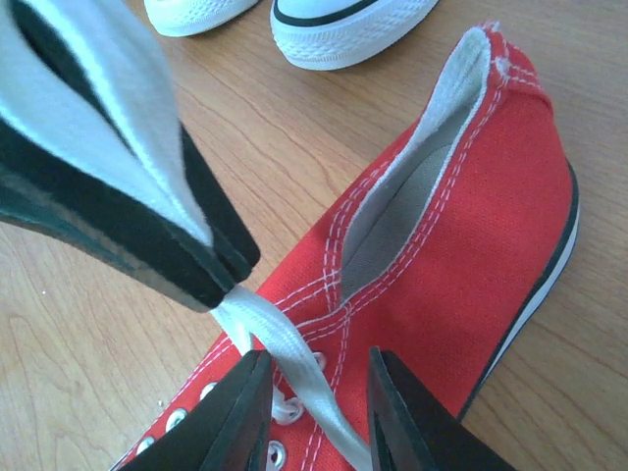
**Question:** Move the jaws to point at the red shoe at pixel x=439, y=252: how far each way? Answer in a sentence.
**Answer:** Move 3.6 cm right and 1.7 cm up to align with the red shoe.

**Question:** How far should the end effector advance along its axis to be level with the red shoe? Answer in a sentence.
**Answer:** The red shoe is 3.1 cm ahead.

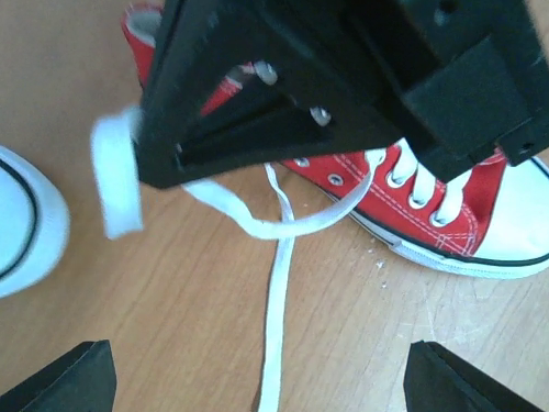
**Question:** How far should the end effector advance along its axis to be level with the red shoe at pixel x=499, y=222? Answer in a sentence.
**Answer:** The red shoe at pixel x=499, y=222 is 12.3 cm ahead.

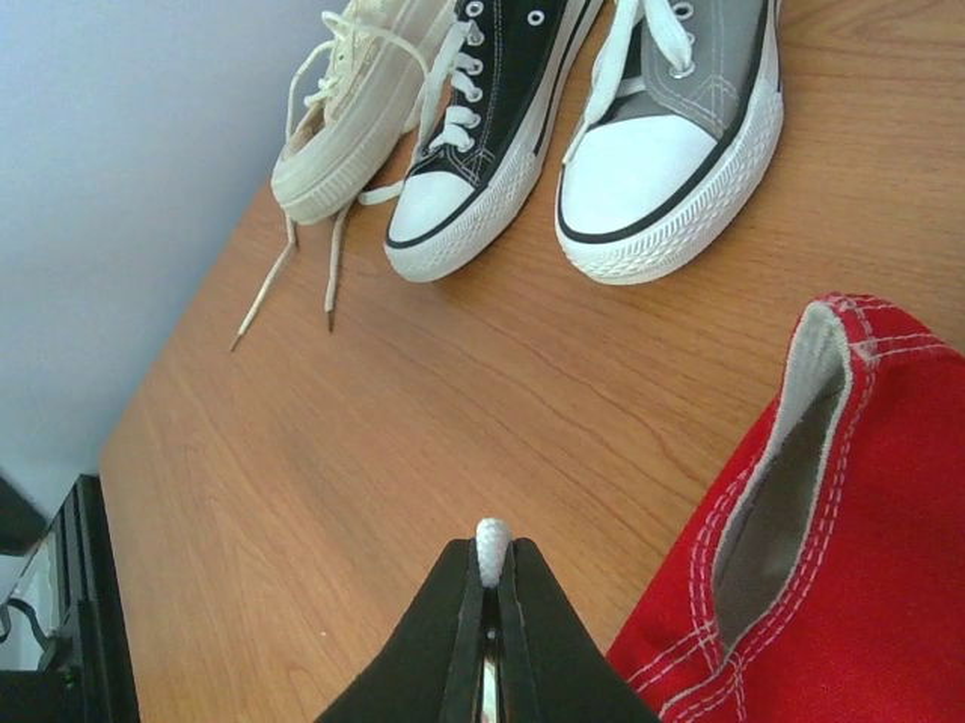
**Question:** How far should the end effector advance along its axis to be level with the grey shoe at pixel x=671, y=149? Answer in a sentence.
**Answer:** The grey shoe at pixel x=671, y=149 is 15.5 cm ahead.

